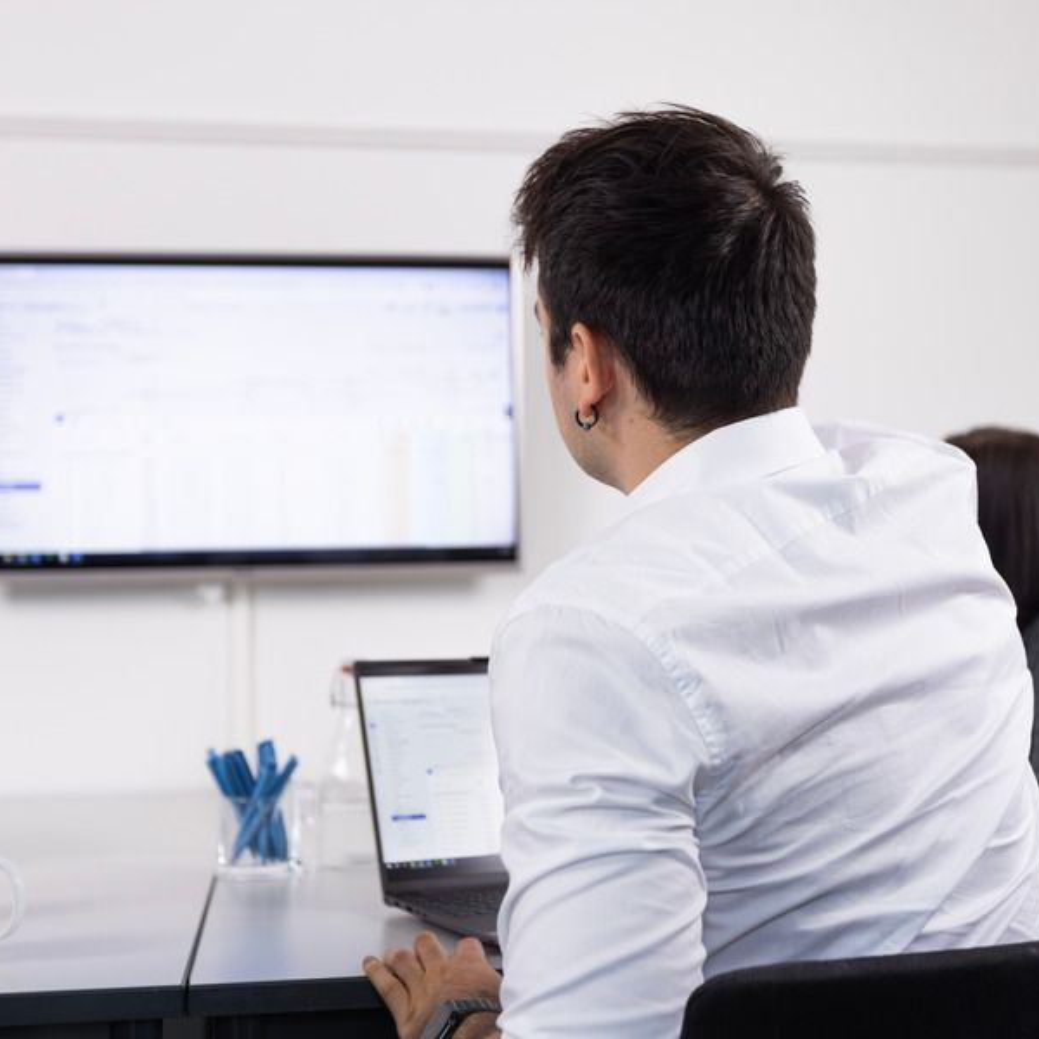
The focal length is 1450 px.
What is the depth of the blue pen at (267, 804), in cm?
181.7
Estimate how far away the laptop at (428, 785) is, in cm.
174.8
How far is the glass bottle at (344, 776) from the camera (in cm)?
191.6
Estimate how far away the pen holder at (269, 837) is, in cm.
182.8
